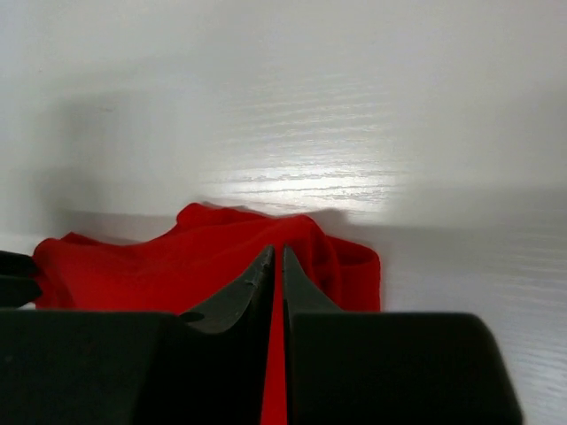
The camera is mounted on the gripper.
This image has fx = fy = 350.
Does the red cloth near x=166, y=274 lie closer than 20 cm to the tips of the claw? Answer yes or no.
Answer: yes
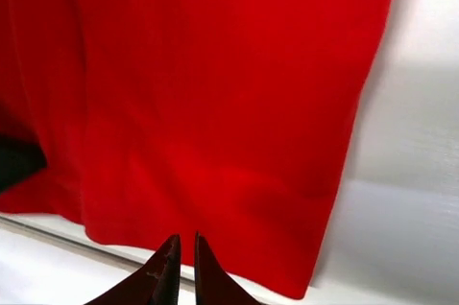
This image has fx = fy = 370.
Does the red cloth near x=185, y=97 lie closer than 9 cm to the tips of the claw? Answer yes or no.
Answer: yes
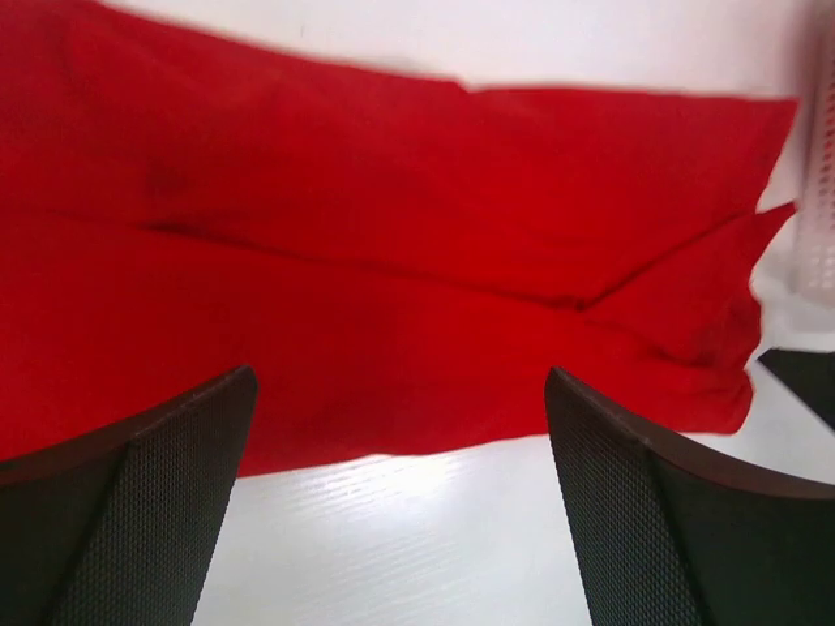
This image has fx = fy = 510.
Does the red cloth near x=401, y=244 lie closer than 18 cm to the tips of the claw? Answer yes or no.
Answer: yes
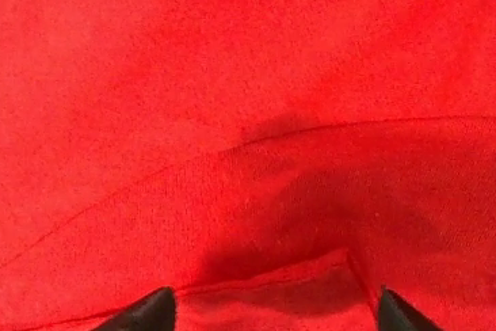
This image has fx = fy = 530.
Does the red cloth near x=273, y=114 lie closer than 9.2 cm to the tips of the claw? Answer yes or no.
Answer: yes
